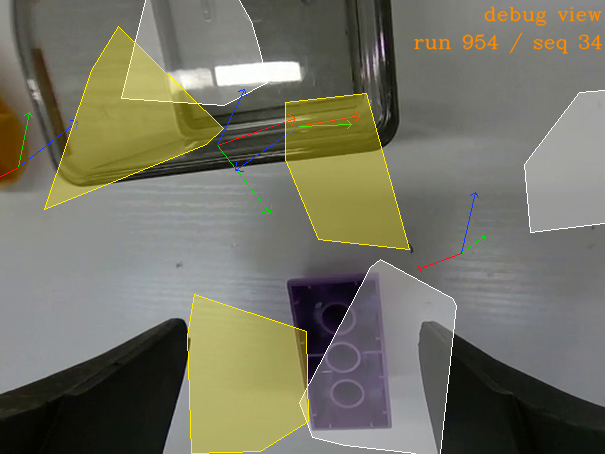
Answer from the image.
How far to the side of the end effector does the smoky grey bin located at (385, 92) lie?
0.019 m right.

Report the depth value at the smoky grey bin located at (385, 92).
About 0.091 m.

